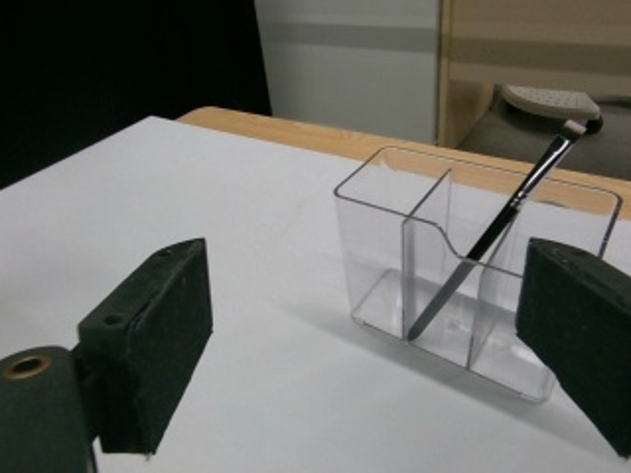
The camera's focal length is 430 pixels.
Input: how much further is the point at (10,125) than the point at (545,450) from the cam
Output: approximately 38.2 inches
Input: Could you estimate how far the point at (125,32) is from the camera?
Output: approximately 54.3 inches
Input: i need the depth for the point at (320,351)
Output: approximately 10.7 inches
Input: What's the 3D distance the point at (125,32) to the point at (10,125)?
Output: approximately 18.2 inches
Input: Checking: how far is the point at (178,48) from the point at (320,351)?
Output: approximately 60.1 inches
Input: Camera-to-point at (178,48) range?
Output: approximately 59.7 inches
